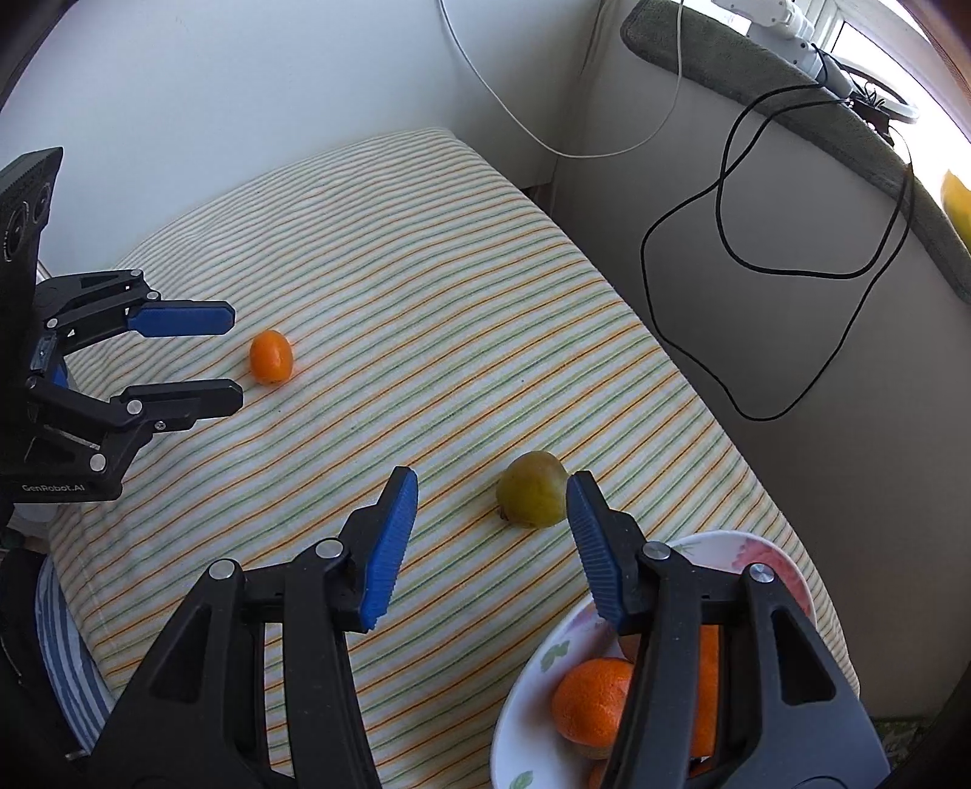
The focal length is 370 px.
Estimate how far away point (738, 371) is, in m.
0.35
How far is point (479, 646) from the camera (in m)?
0.13
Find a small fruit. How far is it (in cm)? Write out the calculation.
Pixel: (531, 491)
Opposite edges: (529, 526), (534, 451)
Apparent span = √((534 - 529)² + (526 - 451)²) = 75 px
Actual span ≈ 3.1 cm
Distance from the camera = focal length × actual span / apparent span = 370 × 3.1 / 75 = 15.3 cm
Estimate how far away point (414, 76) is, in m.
0.25
